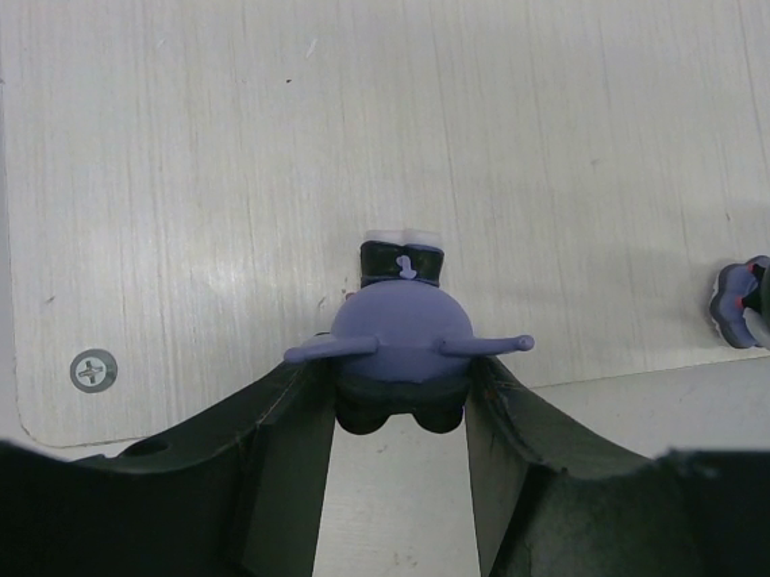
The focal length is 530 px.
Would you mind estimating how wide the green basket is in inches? not visible
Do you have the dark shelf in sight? no
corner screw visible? yes
